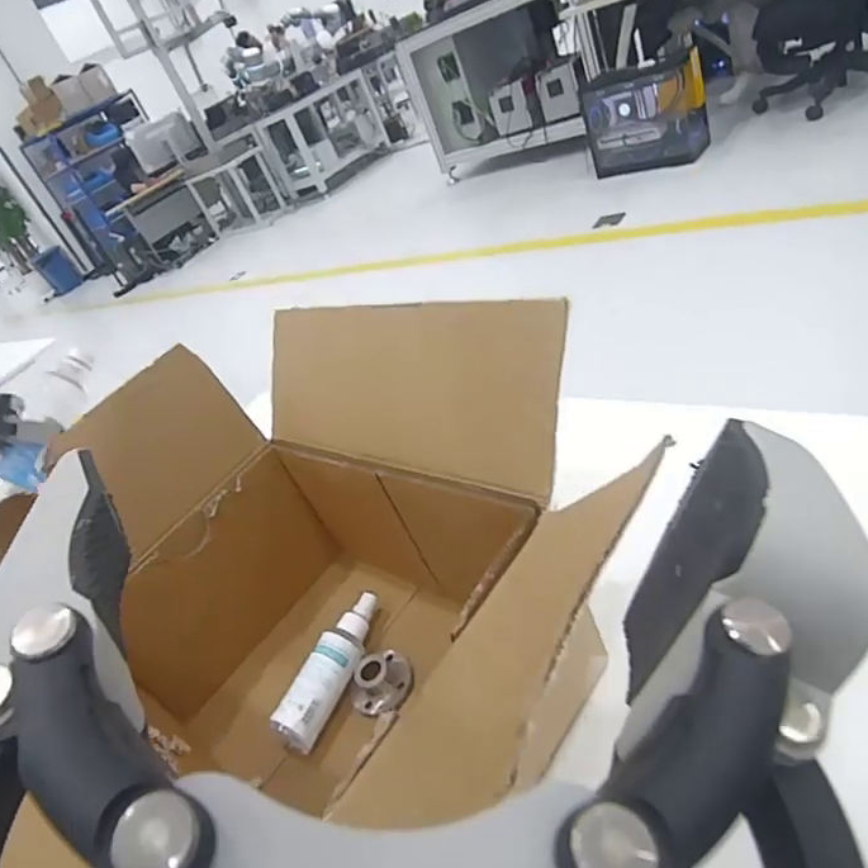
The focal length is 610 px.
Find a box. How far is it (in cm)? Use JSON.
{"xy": [402, 478], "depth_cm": 44.6}
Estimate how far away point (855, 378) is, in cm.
132.3
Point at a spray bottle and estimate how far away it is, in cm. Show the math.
Pixel: (323, 677)
Edges: (286, 741), (374, 594)
Size in pixels = sqrt((374 - 286)^2 + (741 - 594)^2) = 171 px
True size: about 13.7 cm
Distance = focal length * true size / size in pixels = 610 * 13.7 / 171 = 48.9 cm
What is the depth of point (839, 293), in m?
1.56
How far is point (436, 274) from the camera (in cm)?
280.9
